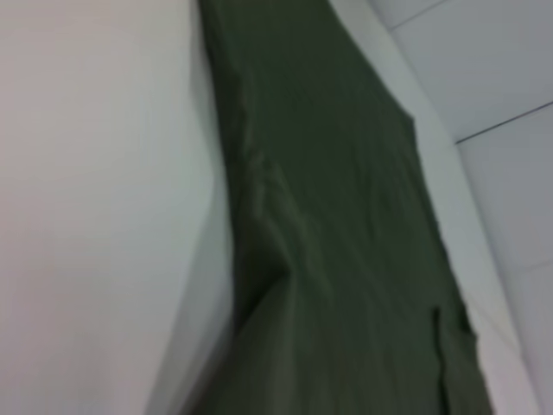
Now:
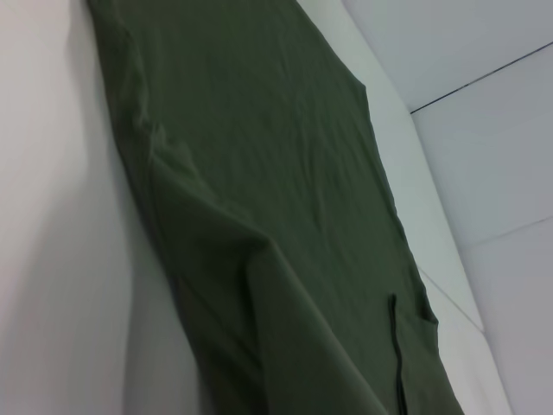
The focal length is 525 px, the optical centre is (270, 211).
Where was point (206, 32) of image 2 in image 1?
[286, 74]
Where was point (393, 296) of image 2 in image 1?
[437, 308]
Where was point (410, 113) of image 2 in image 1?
[456, 143]
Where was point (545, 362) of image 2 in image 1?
out of view
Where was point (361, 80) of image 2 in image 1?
[410, 112]
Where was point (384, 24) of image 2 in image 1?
[432, 60]
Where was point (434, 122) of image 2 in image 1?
[478, 152]
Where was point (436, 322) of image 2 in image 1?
[476, 336]
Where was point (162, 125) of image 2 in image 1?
[259, 151]
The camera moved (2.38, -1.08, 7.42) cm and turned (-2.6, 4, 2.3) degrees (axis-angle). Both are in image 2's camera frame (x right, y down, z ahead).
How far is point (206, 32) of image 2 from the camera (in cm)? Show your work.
Match in image 1: (286, 74)
Lens distortion: small
Without the rotation = (286, 74) rotated by (2.6, -4, -2.3) degrees = (243, 48)
Parallax in x = 243 - 206 = 37 px
Pixels from centre = 243 - 270 = -27 px
Depth = (focal length * move right - pixels from centre * move ahead) / parallax = (525 * 2.38 - (-27) * 7.42) / 37 = (1249.5 - (-200.34)) / 37 = 1449.84 / 37 = 39.2 cm
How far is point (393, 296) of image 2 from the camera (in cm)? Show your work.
Match in image 1: (437, 308)
Lens distortion: small
Without the rotation = (437, 308) rotated by (2.6, -4, -2.3) degrees = (400, 276)
Parallax in y = 276 - 296 = -20 px
Pixels from centre = 276 - 211 = 65 px
Depth = (focal length * move down - pixels from centre * move ahead) / parallax = (525 * (-1.08) - 65 * 7.42) / (-20) = (-567 - 482.3) / (-20) = -1049.3 / (-20) = 52.5 cm
